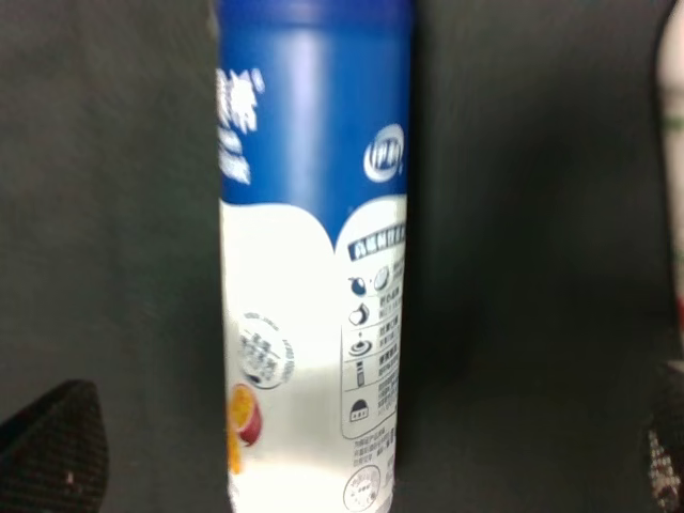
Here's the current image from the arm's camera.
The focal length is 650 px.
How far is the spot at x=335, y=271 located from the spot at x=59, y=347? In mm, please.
101
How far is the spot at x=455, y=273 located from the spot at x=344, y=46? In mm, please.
99
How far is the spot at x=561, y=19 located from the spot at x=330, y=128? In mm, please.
92
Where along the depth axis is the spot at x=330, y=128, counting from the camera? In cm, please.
14.4
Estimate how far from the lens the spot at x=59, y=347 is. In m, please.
0.203
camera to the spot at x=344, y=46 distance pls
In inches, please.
5.5
